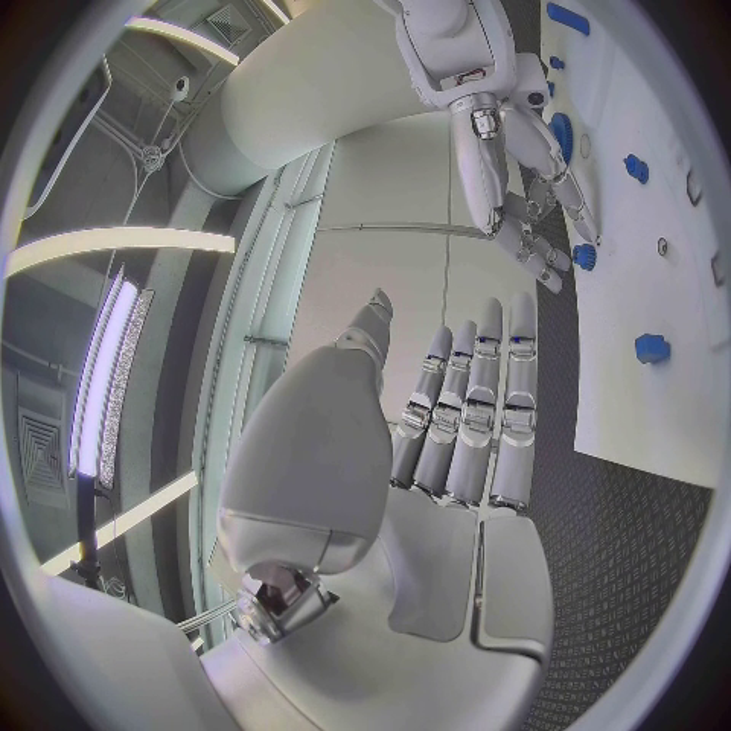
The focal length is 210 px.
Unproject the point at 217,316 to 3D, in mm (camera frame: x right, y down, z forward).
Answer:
(-1315, -355, 1486)

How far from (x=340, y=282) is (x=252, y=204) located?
4.352 ft

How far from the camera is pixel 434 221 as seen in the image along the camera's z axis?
39.20 inches

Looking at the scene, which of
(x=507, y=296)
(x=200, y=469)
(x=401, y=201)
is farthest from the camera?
(x=200, y=469)

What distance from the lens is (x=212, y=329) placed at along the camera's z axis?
4.875ft

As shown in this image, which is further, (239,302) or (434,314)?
(239,302)

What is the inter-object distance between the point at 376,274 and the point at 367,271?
59 millimetres

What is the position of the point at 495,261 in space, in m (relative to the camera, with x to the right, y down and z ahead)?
(0.617, -0.421, 0.872)

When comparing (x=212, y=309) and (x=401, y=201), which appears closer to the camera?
(x=401, y=201)

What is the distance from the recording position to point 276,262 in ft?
5.88

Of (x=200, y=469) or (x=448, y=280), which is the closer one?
(x=448, y=280)

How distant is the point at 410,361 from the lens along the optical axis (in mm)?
979

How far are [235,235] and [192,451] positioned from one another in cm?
162.3

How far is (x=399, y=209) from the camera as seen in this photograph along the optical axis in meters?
1.07

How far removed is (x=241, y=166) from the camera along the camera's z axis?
1.28 m

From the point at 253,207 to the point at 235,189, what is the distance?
0.35m

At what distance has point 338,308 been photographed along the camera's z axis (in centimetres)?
114.6

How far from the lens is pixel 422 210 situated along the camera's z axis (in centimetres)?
102.4

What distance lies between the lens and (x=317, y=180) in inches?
66.10

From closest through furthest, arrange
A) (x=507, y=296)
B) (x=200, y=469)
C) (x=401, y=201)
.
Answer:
(x=507, y=296)
(x=401, y=201)
(x=200, y=469)

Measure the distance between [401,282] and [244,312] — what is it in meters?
1.50

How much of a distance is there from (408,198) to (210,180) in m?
1.85

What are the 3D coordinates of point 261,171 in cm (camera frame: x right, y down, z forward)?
(-97.3, -140.1, 139.5)
